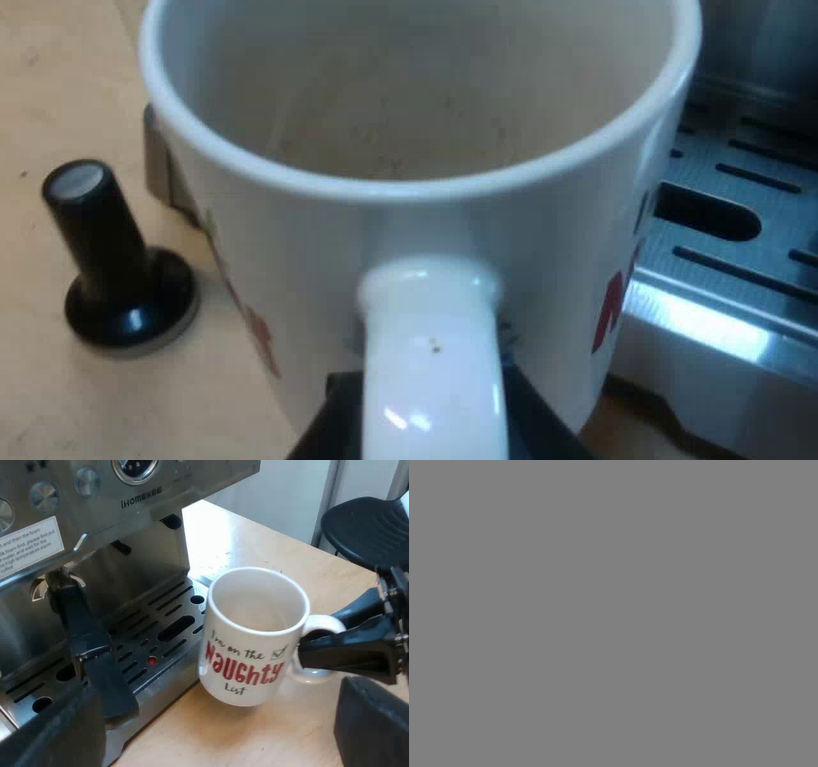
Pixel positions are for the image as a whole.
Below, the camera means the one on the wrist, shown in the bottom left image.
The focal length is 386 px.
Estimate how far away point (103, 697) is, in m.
0.220
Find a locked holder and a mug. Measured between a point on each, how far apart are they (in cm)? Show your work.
Locked holder: at (86, 645), depth: about 24.1 cm
Mug: at (252, 636), depth: about 28.2 cm
Offset in the image plane: about 10.8 cm
Depth offset = 28.2 - 24.1 = 4.1 cm
Total distance = sqrt(offset in the image plane^2 + depth offset^2) = sqrt(10.8^2 + 4.1^2) = 11.6 cm
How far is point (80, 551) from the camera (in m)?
0.262
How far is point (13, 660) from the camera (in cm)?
38.2
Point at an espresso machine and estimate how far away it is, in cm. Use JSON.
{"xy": [128, 517], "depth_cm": 28.2}
